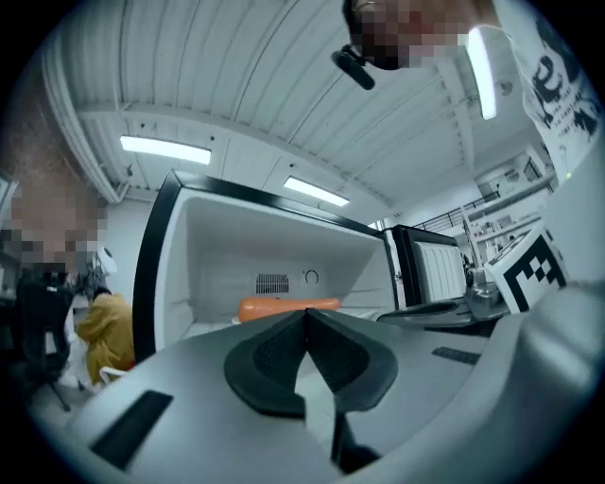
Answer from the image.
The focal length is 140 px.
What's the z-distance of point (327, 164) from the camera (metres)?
2.048m.

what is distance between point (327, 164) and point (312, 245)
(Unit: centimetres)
215.4cm.

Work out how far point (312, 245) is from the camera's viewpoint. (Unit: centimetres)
28.9cm.

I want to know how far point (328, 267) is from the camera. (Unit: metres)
0.445m.

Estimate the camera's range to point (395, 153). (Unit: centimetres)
180.3cm.

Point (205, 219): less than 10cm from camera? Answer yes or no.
No.

